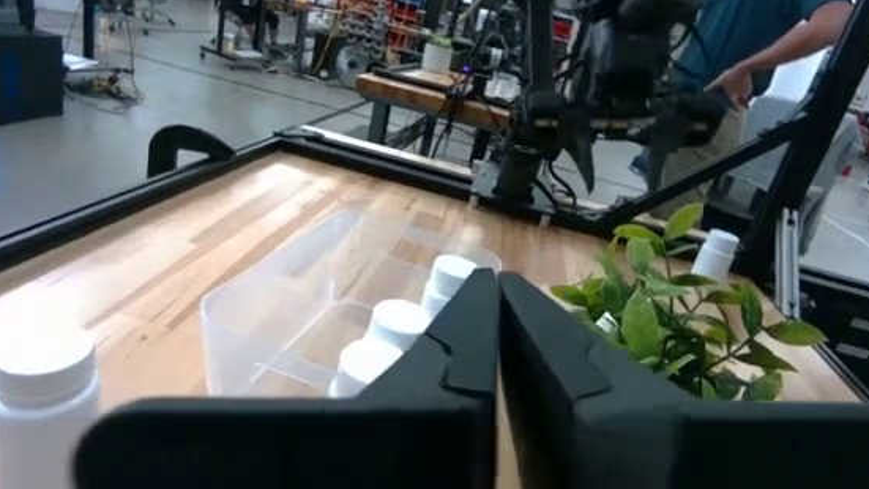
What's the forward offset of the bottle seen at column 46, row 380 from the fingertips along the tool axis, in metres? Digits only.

0.080

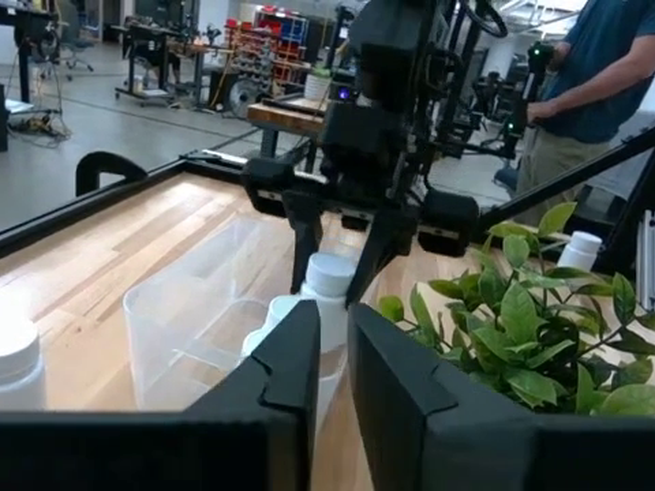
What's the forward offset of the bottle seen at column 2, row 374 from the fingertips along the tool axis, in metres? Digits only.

0.091

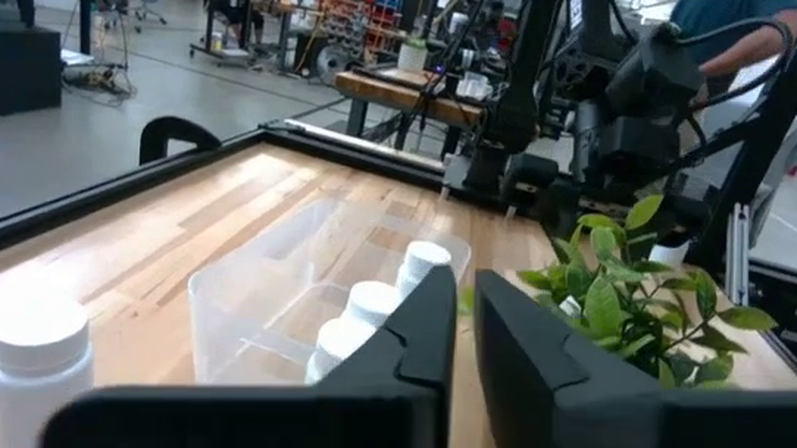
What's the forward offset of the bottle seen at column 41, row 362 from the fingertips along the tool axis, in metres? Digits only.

0.081

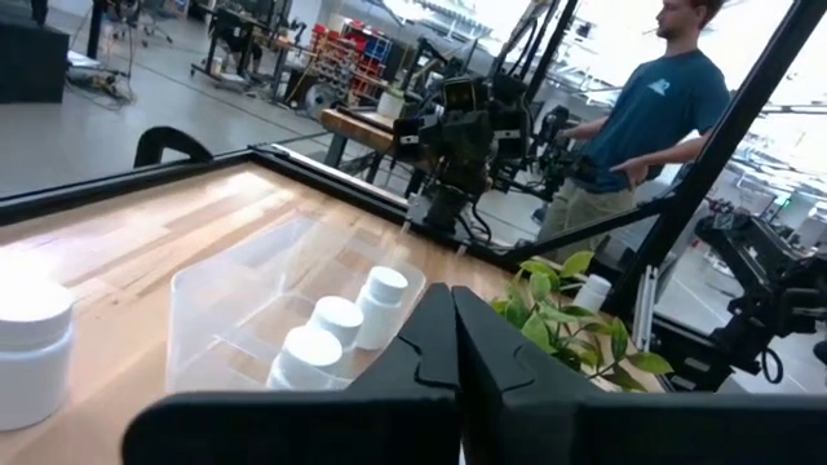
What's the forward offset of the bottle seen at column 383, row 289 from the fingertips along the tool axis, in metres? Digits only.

0.233

